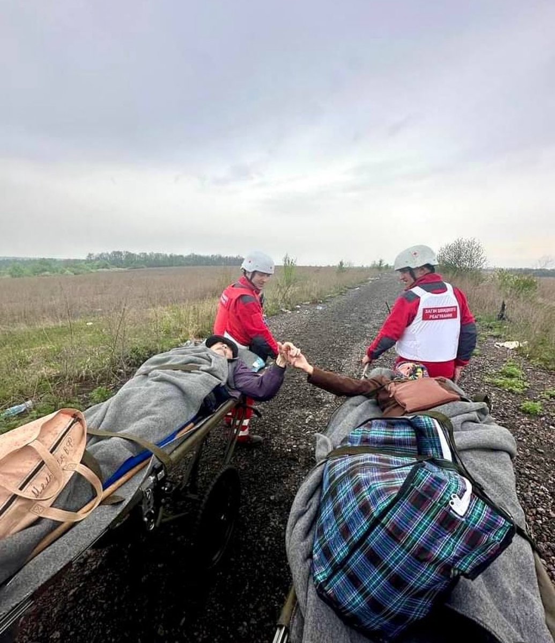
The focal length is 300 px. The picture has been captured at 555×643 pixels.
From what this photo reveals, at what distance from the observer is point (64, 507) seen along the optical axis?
1335 mm

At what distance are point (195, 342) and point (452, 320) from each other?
2703 millimetres

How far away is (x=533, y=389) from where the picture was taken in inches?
204

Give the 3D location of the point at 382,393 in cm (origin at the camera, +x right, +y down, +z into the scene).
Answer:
(85, 58, 241)

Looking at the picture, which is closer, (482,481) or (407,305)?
(482,481)

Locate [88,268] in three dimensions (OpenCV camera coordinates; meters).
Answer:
(-30.02, -8.38, 47.41)

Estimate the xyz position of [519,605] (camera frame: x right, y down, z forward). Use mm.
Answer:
(882, 1036, 1091)

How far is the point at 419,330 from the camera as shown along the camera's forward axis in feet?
10.3

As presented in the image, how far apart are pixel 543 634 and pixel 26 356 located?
23.8 ft

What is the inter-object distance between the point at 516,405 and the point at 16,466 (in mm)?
5857

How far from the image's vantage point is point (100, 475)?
1447 mm

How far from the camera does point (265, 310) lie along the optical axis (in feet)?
37.1

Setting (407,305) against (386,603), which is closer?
(386,603)

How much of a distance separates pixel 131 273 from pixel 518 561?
4531 cm

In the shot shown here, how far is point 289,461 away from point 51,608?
209 centimetres

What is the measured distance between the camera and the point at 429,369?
10.5ft

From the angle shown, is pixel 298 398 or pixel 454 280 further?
pixel 454 280

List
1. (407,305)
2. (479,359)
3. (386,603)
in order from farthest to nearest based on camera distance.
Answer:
(479,359) → (407,305) → (386,603)

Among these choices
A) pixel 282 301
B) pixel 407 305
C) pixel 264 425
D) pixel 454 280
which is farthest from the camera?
pixel 454 280

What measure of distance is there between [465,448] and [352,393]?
36.3 inches

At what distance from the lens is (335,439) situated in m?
1.97

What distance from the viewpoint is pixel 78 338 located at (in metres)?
6.88

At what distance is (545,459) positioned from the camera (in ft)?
10.9
